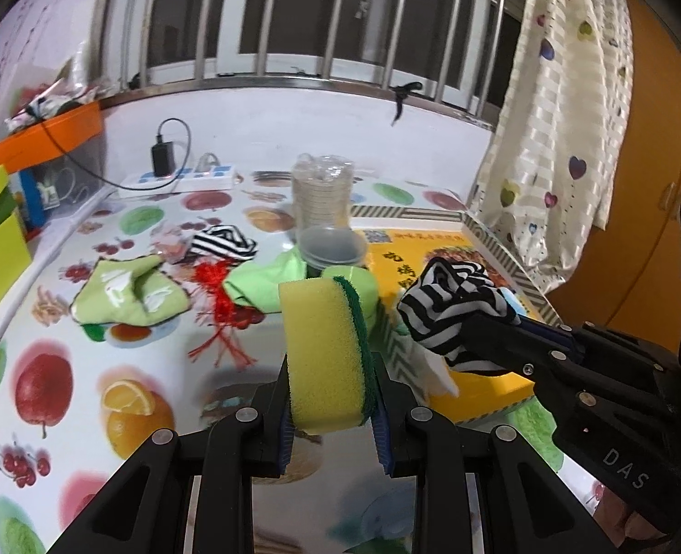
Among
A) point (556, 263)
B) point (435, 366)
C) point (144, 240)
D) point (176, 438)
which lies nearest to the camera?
point (176, 438)

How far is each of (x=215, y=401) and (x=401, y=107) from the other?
2.143 feet

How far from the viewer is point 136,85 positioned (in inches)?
15.63

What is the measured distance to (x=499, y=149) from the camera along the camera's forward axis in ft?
2.083

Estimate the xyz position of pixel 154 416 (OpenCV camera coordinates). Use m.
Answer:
(-0.142, 0.105, 0.161)

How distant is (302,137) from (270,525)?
2.131 ft

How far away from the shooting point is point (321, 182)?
0.274 metres

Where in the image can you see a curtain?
(560, 114)

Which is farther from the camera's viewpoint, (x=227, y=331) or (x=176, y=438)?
(x=227, y=331)

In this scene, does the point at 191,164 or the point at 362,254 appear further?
the point at 191,164

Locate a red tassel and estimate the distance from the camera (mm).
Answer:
[217,297], 256 mm

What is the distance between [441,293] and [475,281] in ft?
0.059

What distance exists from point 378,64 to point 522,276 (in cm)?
59.8

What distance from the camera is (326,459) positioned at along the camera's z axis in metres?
0.167

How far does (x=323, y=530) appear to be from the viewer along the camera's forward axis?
12.5cm

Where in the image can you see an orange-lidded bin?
(48, 134)

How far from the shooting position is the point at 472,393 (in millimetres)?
219

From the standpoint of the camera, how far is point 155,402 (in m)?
0.171

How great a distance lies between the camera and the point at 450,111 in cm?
58.4

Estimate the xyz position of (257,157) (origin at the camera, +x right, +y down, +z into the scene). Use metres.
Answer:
(-0.184, -0.270, 0.575)
